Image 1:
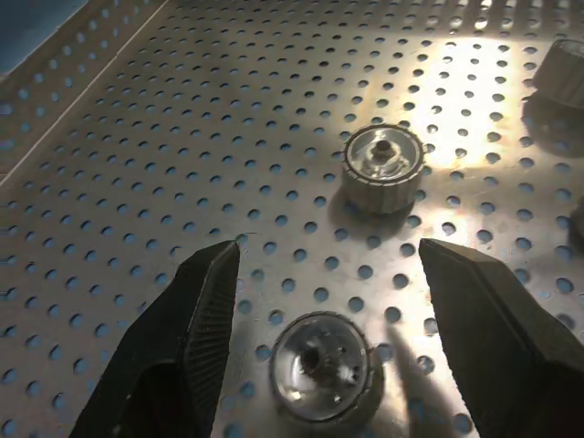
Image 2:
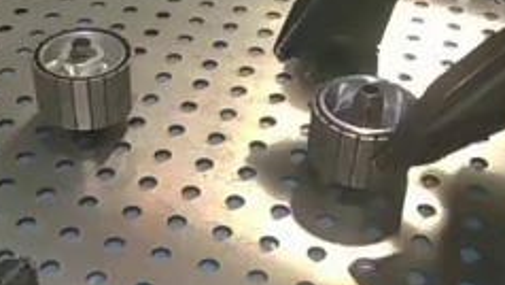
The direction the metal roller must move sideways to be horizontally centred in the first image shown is left.
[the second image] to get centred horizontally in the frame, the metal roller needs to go right.
